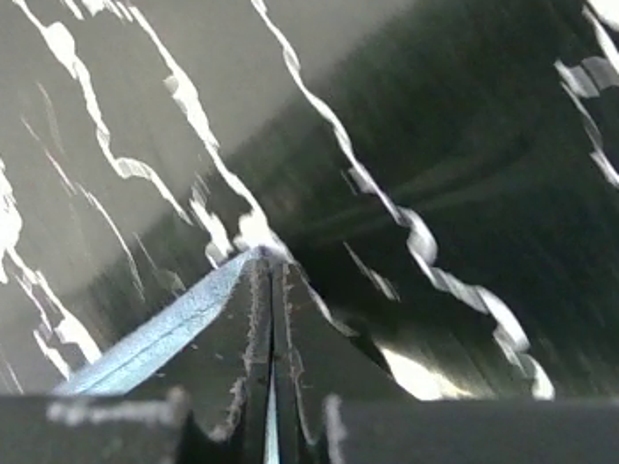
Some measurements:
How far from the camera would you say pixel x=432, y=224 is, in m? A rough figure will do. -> Roughly 0.14 m.
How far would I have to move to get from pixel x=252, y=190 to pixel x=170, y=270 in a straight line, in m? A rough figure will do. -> About 0.03 m, straight-line.
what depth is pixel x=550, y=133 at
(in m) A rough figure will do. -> Roughly 0.12 m from the viewpoint.
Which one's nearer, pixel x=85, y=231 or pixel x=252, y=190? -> Pixel x=252, y=190, by the look of it.
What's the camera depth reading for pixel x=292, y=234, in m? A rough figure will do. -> Roughly 0.15 m.
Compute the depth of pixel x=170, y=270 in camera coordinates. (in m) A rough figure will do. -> Depth: 0.17 m.
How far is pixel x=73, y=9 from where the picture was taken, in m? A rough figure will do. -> About 0.16 m from the camera.
